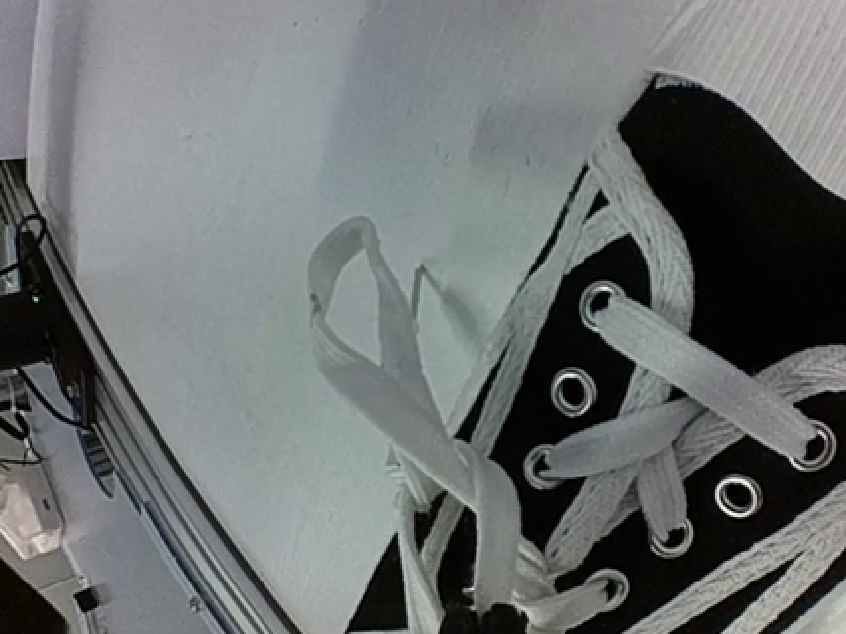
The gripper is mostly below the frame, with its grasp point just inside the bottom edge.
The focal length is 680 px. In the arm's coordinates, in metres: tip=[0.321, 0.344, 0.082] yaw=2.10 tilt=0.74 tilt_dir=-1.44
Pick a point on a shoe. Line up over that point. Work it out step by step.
Shoe: at (730, 383)
Spot straight below the gripper: (584, 559)
Error right in the picture ≈ 0.018 m
Error up in the picture ≈ 0.033 m
Picture right, in the arm's axes = (cos(yaw), sin(yaw)) = (cos(2.10), sin(2.10)) = (-0.505, 0.863)
Picture up, in the arm's axes = (-sin(yaw), cos(yaw)) = (-0.863, -0.505)
Move = error right · picture right + error up · picture up = 0.018 · (-0.505, 0.863) + 0.033 · (-0.863, -0.505) = (-0.038, -0.001) m
Target = tip + move = (0.321, 0.344) + (-0.038, -0.001) = (0.283, 0.343) m
Distance to move = √((-0.038)² + (-0.001)²) = 0.038 m
Lined up to begin with (within 0.02 m)? 0.038 ≥ 0.02, so no
